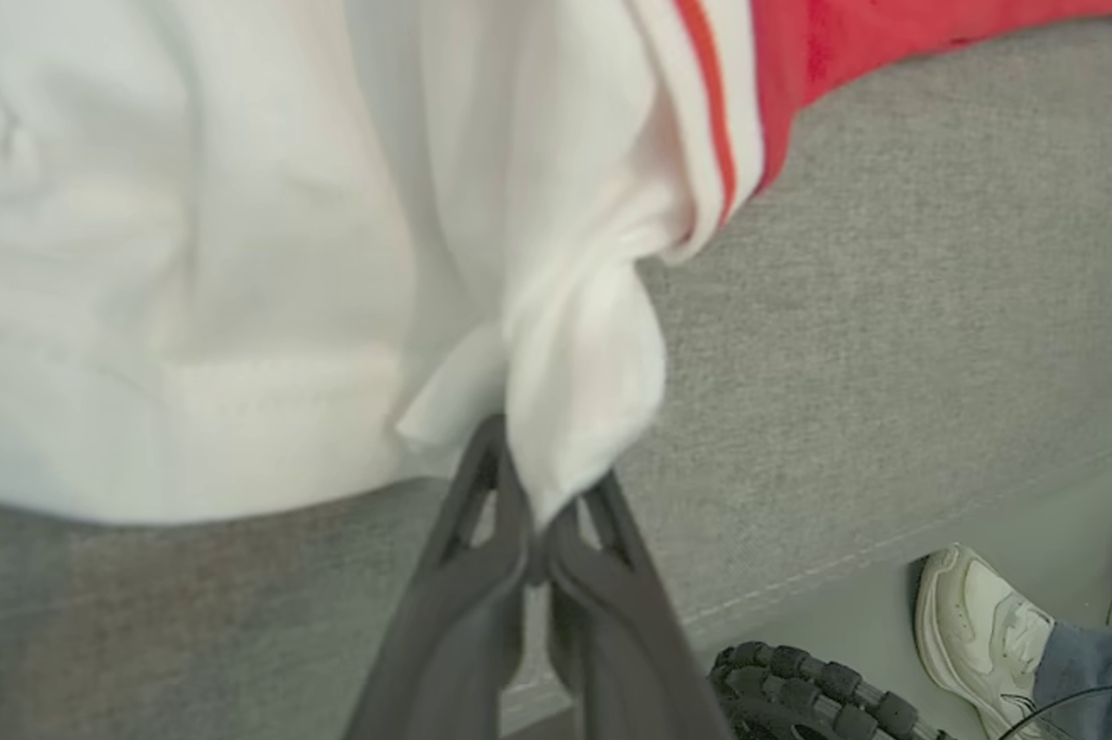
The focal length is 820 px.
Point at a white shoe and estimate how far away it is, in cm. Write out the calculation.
Position in the image: (979, 624)
Edge pixels: (922, 579), (1033, 691)
Size in the image = sqrt((1033 - 922)^2 + (691 - 579)^2) = 158 px
Actual size ≈ 12.9 cm
Depth = focal length * actual size / size in the image = 820 * 12.9 / 158 = 66.9 cm
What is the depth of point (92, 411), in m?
0.085
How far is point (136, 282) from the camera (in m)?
0.085
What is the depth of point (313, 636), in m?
0.110
